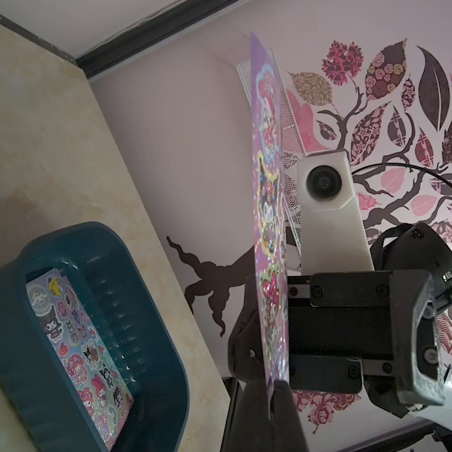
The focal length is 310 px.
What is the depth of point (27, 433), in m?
0.258
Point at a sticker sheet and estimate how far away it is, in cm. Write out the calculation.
Location: (66, 324)
Edge pixels: (40, 276), (122, 426)
Size in pixels = sqrt((122 - 40)**2 + (426 - 276)**2) = 171 px
Actual size ~ 18.0 cm
Depth = focal length * actual size / size in pixels = 310 * 18.0 / 171 = 32.6 cm
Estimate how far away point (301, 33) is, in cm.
65.9
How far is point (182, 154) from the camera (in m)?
0.699
